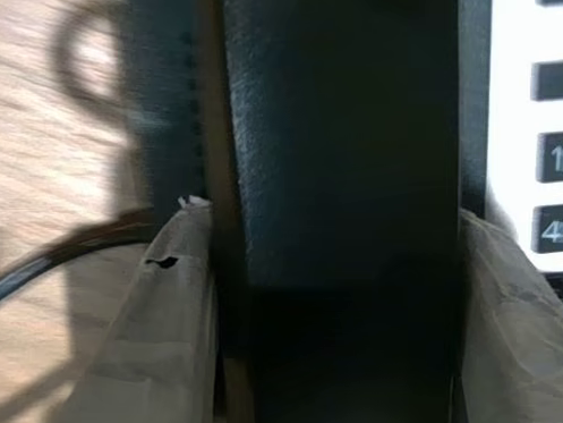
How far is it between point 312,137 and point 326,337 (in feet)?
0.112

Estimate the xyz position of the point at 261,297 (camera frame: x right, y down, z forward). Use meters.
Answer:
(-0.003, 0.015, 0.126)

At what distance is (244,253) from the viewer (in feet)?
0.408

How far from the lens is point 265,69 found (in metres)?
0.115

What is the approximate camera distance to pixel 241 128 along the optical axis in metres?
0.118

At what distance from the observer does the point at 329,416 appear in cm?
12.7

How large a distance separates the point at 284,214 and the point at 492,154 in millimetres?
44

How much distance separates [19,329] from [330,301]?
113 millimetres

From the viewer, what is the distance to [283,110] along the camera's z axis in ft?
0.386

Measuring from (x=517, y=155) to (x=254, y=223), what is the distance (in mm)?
53

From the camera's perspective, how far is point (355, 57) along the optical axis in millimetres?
116

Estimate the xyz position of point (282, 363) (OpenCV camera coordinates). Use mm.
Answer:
(0, 26, 127)

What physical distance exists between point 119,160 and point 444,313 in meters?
0.103

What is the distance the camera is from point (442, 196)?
12.4 cm

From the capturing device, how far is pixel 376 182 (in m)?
0.123

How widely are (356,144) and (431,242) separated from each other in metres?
0.021

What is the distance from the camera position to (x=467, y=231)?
0.439 feet

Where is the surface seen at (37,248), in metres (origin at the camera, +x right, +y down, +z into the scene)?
(-0.066, 0.010, 0.201)
